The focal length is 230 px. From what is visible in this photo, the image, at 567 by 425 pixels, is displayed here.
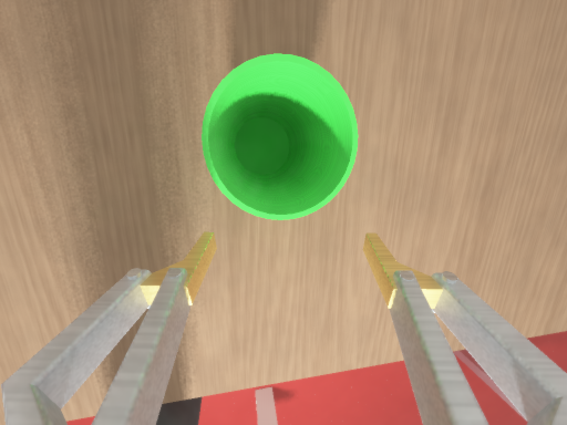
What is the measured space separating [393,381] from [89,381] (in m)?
1.843

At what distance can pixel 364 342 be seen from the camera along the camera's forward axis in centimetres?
30.9

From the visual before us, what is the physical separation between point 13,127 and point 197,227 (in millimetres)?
156

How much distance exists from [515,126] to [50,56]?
452 mm

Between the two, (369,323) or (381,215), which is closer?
(381,215)

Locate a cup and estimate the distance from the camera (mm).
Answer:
[279, 136], 217 mm

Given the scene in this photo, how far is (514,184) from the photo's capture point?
29.1 centimetres

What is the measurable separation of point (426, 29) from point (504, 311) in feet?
1.297

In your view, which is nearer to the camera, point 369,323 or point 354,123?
point 354,123

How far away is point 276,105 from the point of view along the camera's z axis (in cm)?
17.4

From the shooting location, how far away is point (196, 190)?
0.219 meters

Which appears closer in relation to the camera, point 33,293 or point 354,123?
point 354,123

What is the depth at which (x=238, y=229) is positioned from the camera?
23.6cm

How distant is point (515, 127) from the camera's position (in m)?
0.270

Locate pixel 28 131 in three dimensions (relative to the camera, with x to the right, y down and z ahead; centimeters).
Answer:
(-20.0, -6.4, 18.3)

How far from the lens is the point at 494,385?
133.0 centimetres

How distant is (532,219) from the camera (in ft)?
1.023

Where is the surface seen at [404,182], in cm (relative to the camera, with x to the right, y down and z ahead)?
(13.5, -3.4, 26.0)
